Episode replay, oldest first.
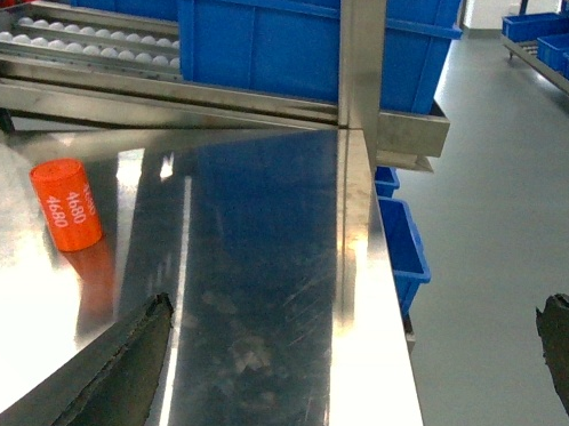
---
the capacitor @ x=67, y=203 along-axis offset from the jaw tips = 0.30 m
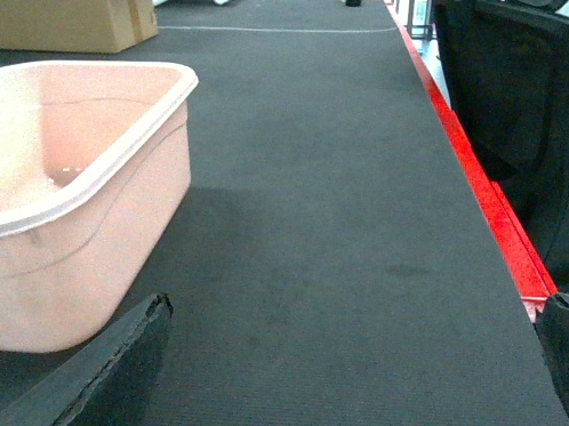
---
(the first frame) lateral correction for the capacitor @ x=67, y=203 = left
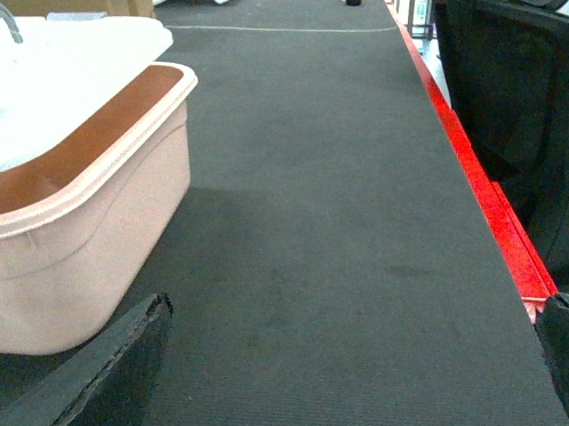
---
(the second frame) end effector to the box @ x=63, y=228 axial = 0.16 m
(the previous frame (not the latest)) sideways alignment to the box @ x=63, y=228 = left: 0.17 m
